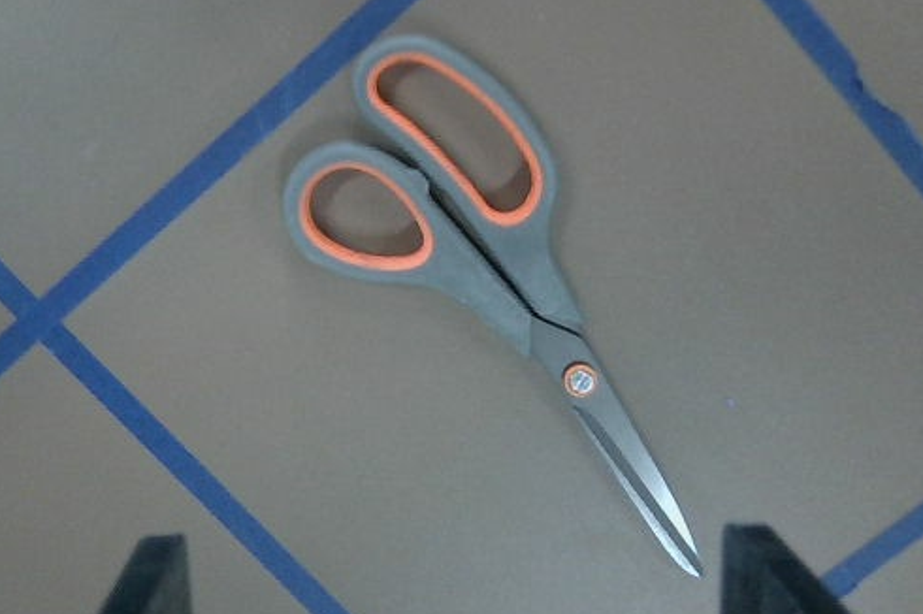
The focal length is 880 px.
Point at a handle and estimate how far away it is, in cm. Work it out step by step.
Position in the image: (517, 234)
Opposite edges: (452, 206), (538, 132)
Size in the image = √((538 − 452)² + (206 − 132)²) = 113 px
Actual size ≈ 3.5 cm
Distance = focal length × actual size ÷ size in the image = 880 × 3.5 ÷ 113 = 27.3 cm
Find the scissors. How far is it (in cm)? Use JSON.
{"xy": [483, 253], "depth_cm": 28.1}
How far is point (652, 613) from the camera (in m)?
0.306
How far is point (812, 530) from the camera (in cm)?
29.7
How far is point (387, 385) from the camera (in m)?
0.296
